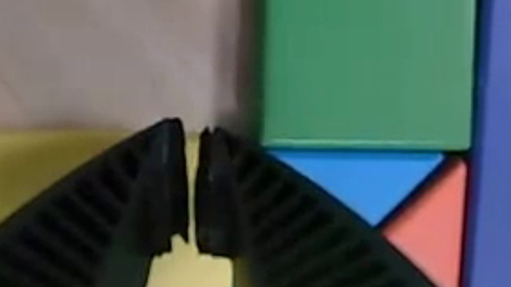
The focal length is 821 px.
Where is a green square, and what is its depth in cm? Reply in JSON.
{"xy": [367, 37], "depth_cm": 13.2}
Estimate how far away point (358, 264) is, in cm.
9.7
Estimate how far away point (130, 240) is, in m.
0.108
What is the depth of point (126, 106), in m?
0.136
